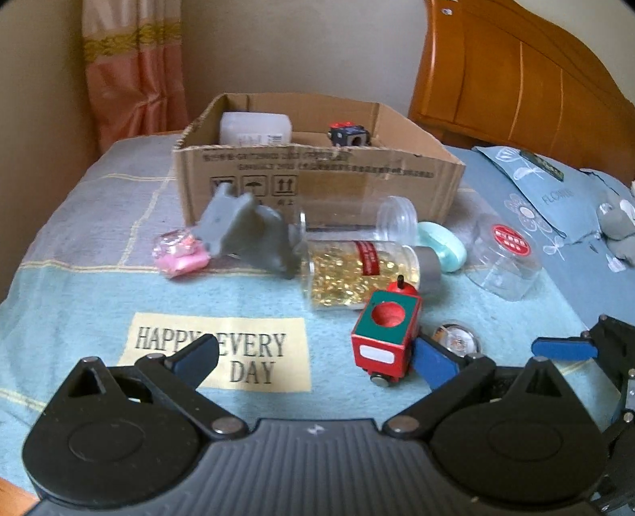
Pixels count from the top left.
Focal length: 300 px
Weighing the pink curtain seen at (134,77) against the blue pillow seen at (552,205) for camera distance, the nearer is the pink curtain.
The estimated depth of the dark cube seen at (349,135) from the camera is 363 mm.
The estimated depth of the point at (424,395) from the camera is 162 mm.
The range from the camera to the cardboard box seen at (319,185) is 236 mm.
Along the camera's viewing axis, the blue cloth seen at (97,302) is 178 mm out.
The point at (243,232) appears at a camera distance of 176 mm.
The depth of the red toy train seen at (387,338) is 129 mm.
Between the white container seen at (255,127) and the grey toy seen at (246,234), the one lying at greater depth is the white container.
